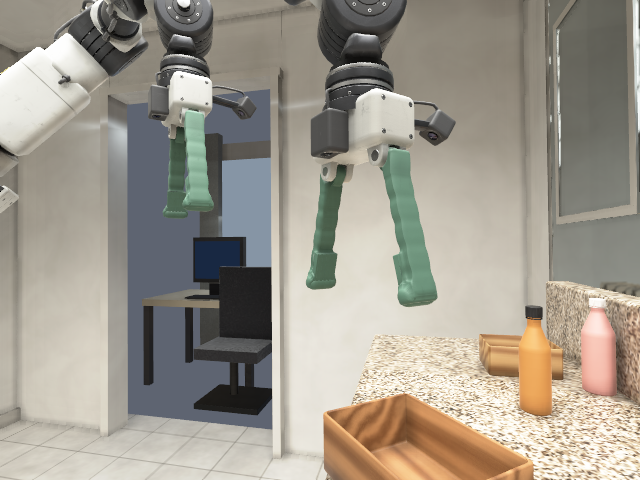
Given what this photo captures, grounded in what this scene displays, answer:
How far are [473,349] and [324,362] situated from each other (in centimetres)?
112.1

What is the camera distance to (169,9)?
0.459 metres

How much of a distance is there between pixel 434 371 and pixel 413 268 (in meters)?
0.862

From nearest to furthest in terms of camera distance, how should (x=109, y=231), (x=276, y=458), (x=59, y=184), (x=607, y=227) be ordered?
1. (x=607, y=227)
2. (x=276, y=458)
3. (x=109, y=231)
4. (x=59, y=184)

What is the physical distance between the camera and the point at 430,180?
205.5 cm

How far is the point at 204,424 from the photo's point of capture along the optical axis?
8.500 ft

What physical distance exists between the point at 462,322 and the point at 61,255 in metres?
2.704

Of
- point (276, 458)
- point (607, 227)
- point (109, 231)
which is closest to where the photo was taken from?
point (607, 227)

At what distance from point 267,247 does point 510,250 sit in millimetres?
2731

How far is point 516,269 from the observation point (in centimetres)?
195.1

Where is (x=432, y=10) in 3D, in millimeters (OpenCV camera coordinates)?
(630, -1285, 2063)

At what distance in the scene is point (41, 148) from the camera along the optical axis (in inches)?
105.03

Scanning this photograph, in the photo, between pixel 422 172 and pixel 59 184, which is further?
pixel 59 184

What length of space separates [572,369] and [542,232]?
0.861m

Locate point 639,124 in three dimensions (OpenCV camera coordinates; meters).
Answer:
(0.848, -0.307, 0.978)

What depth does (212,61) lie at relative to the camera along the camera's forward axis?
2.367 m

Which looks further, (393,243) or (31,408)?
(31,408)

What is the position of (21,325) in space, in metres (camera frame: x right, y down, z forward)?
(-2.180, 0.624, 2.690)

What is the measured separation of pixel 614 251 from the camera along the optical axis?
1.102 m

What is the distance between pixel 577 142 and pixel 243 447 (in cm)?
236.4

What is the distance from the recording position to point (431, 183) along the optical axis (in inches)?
80.84

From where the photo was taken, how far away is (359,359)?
213.2 cm

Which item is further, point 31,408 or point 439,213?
point 31,408
